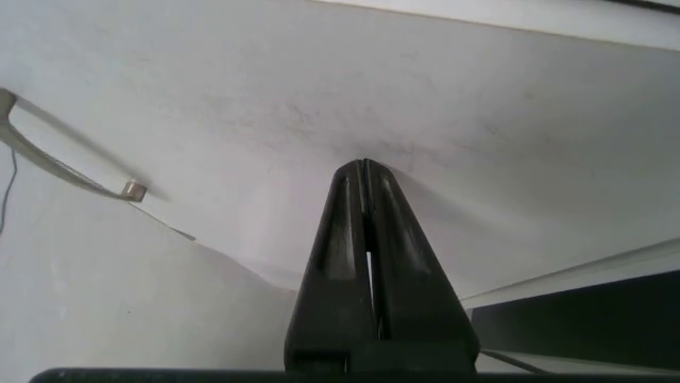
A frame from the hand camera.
Depth to point column 266, row 309, please. (in cm) about 83.3 cm
